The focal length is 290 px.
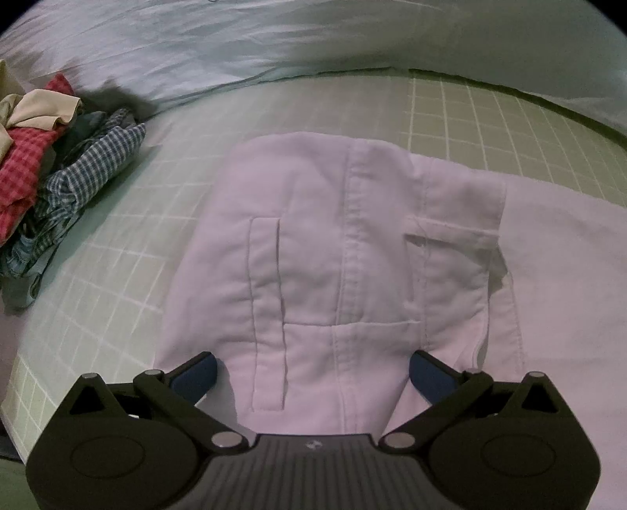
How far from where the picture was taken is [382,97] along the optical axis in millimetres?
303

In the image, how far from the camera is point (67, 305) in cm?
25.5

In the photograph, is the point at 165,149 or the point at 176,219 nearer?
the point at 176,219

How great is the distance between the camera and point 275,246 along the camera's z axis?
0.13 metres

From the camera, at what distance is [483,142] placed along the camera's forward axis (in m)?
0.24

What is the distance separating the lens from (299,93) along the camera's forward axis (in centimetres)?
34.2

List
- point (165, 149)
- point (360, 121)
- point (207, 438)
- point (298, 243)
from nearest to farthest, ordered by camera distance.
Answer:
1. point (207, 438)
2. point (298, 243)
3. point (360, 121)
4. point (165, 149)

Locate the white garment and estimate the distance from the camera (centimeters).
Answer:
(353, 251), 12.8 centimeters

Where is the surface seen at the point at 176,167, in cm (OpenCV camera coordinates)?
(-16.7, -14.4, 31.5)

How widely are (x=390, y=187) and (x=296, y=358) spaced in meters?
0.09

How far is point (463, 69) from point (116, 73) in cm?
57.0

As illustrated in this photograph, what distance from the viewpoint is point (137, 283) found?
0.24 m

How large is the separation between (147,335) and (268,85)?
0.40 m

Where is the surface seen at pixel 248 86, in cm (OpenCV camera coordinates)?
(-10.6, -32.4, 39.4)

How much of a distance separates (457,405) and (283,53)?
0.47 meters

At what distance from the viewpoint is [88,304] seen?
9.61 inches

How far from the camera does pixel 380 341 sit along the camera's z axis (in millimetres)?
129

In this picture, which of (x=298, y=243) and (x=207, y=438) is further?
(x=298, y=243)
